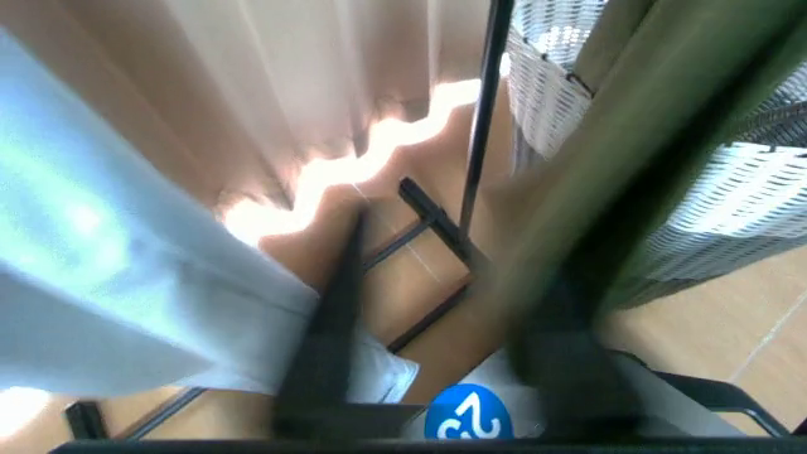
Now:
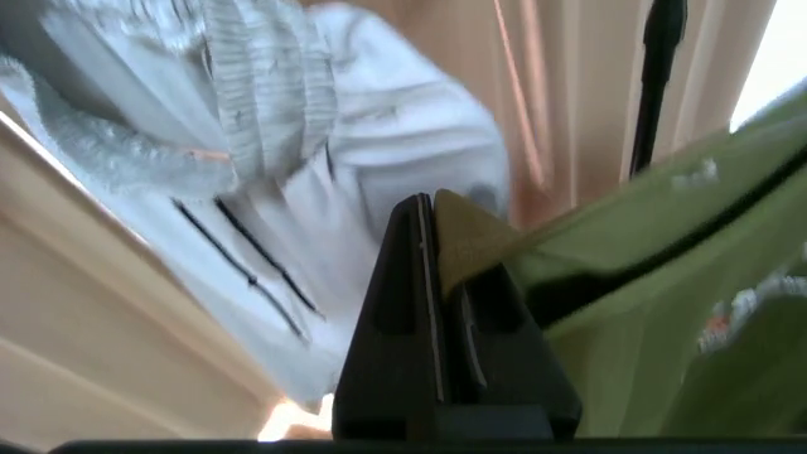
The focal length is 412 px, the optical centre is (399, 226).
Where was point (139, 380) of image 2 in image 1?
out of view
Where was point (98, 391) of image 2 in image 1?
out of view
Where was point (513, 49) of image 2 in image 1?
out of view
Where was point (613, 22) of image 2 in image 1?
out of view
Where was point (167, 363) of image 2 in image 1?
out of view
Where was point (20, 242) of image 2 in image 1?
out of view
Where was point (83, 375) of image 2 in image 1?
out of view
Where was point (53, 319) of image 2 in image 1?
out of view
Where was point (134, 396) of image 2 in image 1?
out of view
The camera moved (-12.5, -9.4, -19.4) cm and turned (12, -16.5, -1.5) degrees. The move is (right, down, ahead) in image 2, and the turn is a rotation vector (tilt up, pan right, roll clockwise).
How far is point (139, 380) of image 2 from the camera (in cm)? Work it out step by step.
In image 1: out of view, so can't triangulate
Estimated depth: about 67.6 cm
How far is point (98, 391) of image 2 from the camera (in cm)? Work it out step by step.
In image 1: out of view, so can't triangulate
Estimated depth: about 63.9 cm
